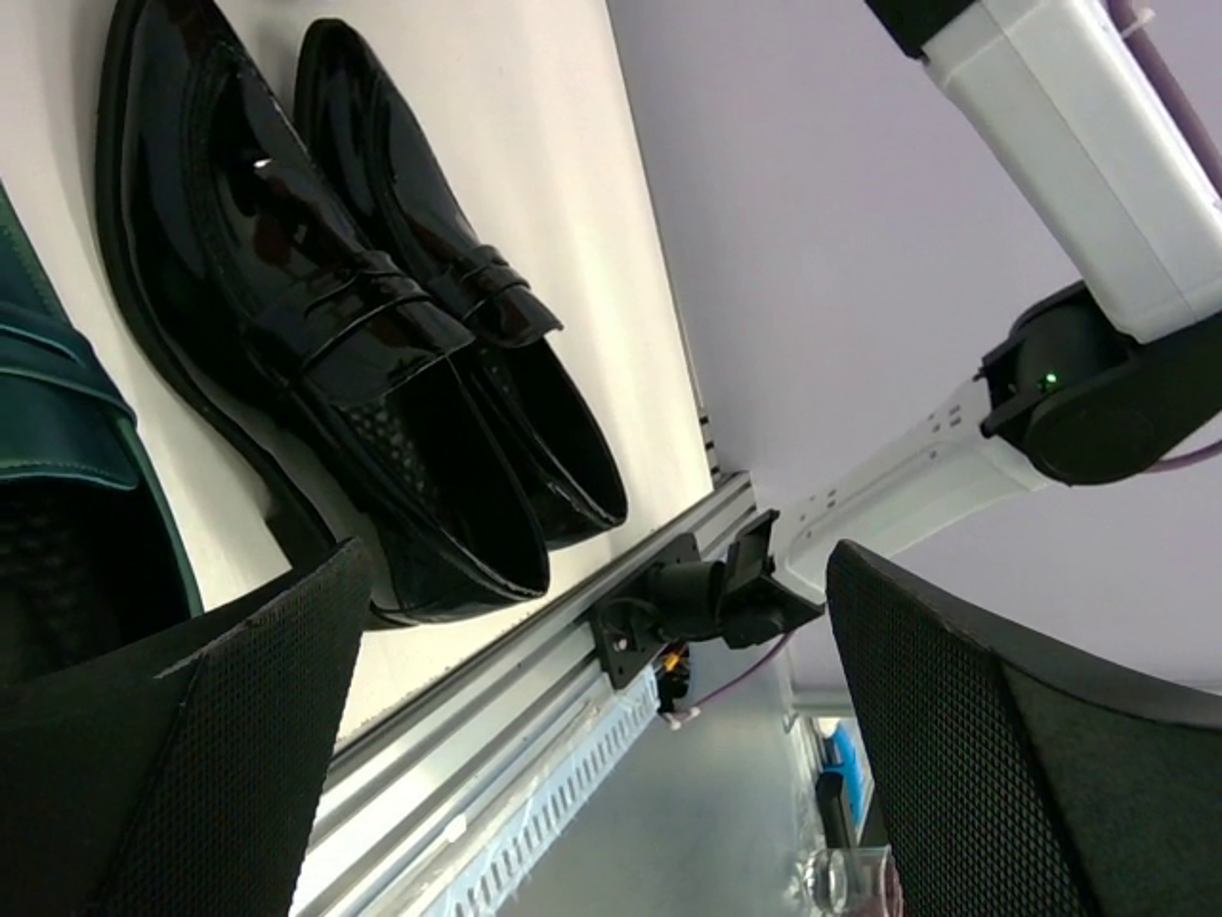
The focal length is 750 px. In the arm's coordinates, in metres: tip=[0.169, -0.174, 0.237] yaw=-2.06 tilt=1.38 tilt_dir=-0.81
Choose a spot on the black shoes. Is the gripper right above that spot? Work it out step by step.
Black shoes: at (363, 323)
Where the gripper would land: (86, 617)
Gap right in the image ≈ 0.056 m
Gap up in the image ≈ 0.120 m
Image right, in the arm's axes = (cos(yaw), sin(yaw)) = (cos(-2.06), sin(-2.06)) = (-0.470, -0.883)
Image up, in the arm's axes = (-sin(yaw), cos(yaw)) = (0.883, -0.470)
Move = gap right × image right + gap up × image up = 0.056 × (-0.470, -0.883) + 0.120 × (0.883, -0.470) = (0.080, -0.106) m
Target = tip + move = (0.169, -0.174) + (0.080, -0.106) = (0.249, -0.280) m
Distance to move = √(0.080² + (-0.106)²) = 0.133 m
Lined up (within 0.02 m)? 0.133 ≥ 0.02, so no
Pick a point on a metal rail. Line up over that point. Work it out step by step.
Metal rail: at (516, 767)
Where the gripper would land: (86, 617)
Gap right in the image ≈ 0.276 m
Gap up in the image ≈ -0.064 m
Image right, in the arm's axes = (cos(yaw), sin(yaw)) = (cos(-2.06), sin(-2.06)) = (-0.470, -0.883)
Image up, in the arm's axes = (-sin(yaw), cos(yaw)) = (0.883, -0.470)
Move = gap right × image right + gap up × image up = 0.276 × (-0.470, -0.883) + (-0.064) × (0.883, -0.470) = (-0.186, -0.214) m
Target = tip + move = (0.169, -0.174) + (-0.186, -0.214) = (-0.017, -0.388) m
Distance to move = √((-0.186)² + (-0.214)²) = 0.284 m
Lined up before the move (within 0.02 m)? 0.284 ≥ 0.02, so no
